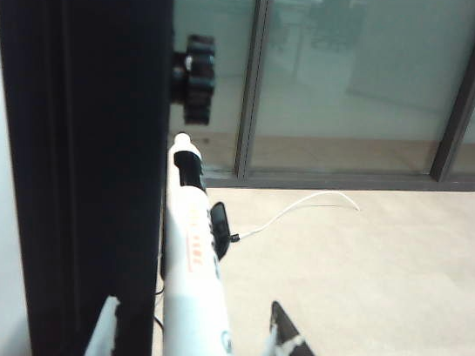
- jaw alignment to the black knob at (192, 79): Left by 0.1 cm, up by 4.8 cm
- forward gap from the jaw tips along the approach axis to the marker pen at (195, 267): 0.7 cm
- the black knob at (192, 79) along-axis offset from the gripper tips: 2.5 cm
